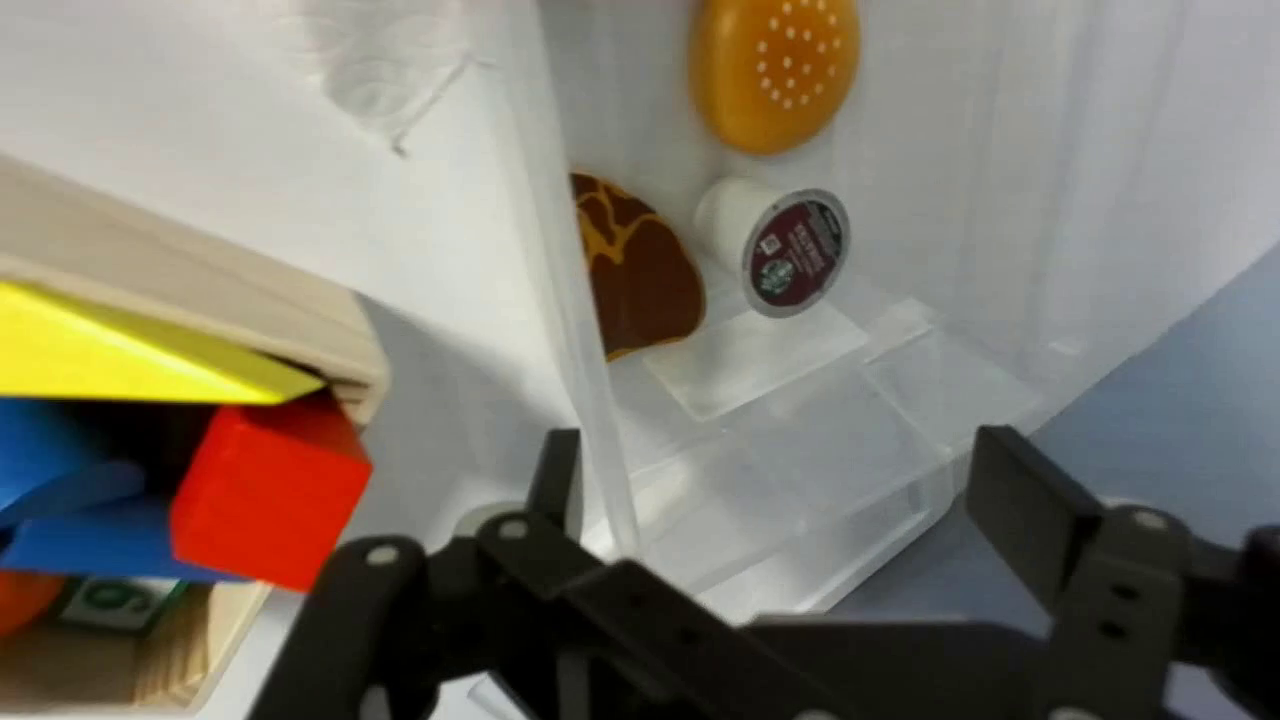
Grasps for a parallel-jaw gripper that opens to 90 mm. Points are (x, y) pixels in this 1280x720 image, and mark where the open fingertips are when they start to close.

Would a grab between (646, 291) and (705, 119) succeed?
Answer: No

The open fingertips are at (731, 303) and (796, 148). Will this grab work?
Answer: Yes

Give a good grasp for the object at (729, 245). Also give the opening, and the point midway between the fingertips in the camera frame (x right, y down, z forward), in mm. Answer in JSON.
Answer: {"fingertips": [[702, 303], [803, 147]], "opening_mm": 71, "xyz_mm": [42, -53, 287]}

